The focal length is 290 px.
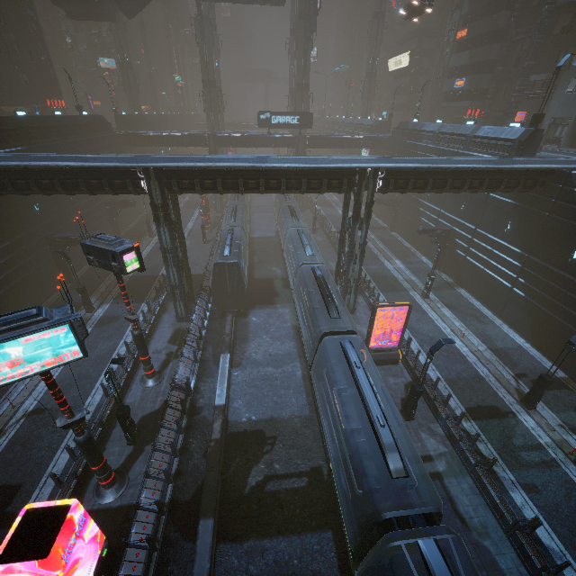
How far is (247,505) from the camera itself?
13.6 meters

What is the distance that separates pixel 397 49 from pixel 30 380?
83212mm

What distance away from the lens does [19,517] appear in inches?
476

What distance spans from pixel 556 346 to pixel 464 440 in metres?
12.2

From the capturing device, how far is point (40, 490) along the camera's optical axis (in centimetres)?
1296

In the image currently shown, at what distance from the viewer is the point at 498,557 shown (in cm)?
1130

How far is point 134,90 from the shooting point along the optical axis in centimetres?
5516

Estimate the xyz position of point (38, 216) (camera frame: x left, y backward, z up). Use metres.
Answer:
(21.99, -25.36, 6.30)

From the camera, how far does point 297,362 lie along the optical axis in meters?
21.5

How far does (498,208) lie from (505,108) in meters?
23.7

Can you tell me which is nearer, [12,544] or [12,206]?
[12,544]

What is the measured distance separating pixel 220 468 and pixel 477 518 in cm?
1184

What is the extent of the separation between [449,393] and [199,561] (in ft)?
47.4

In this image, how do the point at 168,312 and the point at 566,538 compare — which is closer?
the point at 566,538

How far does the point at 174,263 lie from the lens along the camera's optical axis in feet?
67.9

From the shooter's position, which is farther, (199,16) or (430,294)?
(199,16)

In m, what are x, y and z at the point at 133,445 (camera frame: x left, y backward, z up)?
(7.91, -14.75, -8.04)

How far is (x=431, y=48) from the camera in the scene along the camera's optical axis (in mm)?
55938

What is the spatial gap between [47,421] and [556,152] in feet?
147

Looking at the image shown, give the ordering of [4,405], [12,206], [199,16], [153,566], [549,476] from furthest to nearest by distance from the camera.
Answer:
[199,16]
[12,206]
[4,405]
[549,476]
[153,566]

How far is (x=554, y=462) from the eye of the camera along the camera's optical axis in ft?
47.6

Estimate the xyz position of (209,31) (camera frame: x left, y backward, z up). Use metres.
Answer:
(12.05, -44.06, 39.31)

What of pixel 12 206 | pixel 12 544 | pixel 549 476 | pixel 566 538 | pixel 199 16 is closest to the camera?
pixel 12 544
